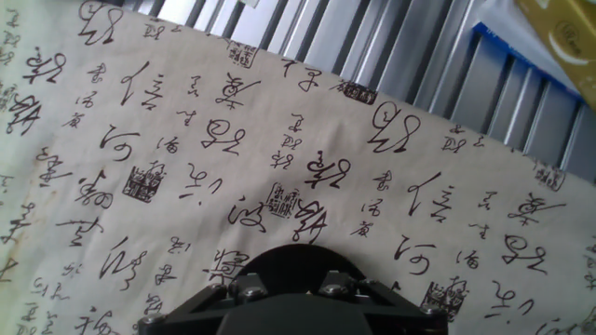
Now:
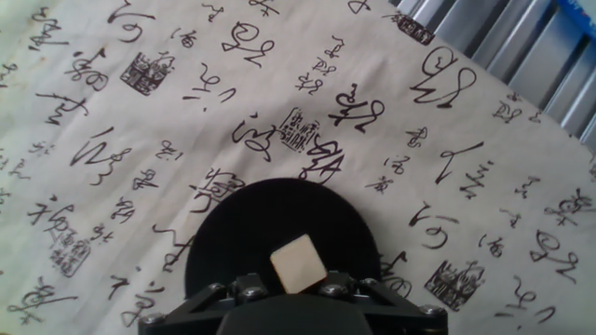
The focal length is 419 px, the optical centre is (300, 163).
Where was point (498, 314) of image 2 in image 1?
[487, 315]
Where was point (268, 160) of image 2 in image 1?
[264, 231]
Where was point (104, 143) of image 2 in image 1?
[123, 252]
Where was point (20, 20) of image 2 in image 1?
[27, 162]
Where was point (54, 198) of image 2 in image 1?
[93, 309]
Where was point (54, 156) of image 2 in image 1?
[84, 274]
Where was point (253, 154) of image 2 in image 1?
[250, 229]
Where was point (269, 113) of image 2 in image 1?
[254, 193]
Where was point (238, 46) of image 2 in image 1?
[215, 140]
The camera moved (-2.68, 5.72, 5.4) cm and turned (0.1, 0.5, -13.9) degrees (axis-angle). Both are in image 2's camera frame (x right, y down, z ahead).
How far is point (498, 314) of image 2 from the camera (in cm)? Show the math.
Same point in image 1: (487, 315)
Lens distortion: small
With the camera's turn undone = (487, 315) rotated by (-0.1, -0.5, 13.9) degrees = (441, 355)
Disparity in x = 441 - 498 = -57 px
Pixels from centre = 441 - 300 = 141 px
Depth = (focal length * move right - pixels from centre * move ahead) / disparity = (419 * (-2.68) - 141 * 5.4) / (-57) = (-1122.92 - 761.4) / (-57) = -1884.32 / (-57) = 33.1 cm
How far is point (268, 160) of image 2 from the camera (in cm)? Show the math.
Same point in image 1: (264, 231)
Lens distortion: small
With the camera's turn undone = (264, 231) rotated by (-0.1, -0.5, 13.9) degrees = (245, 221)
Disparity in y = 221 - 160 = 61 px
Pixels from centre = 221 - 163 = 58 px
Depth = (focal length * move down - pixels from centre * move ahead) / disparity = (419 * 5.72 - 58 * 5.4) / 61 = (2396.68 - 313.2) / 61 = 2083.48 / 61 = 34.2 cm
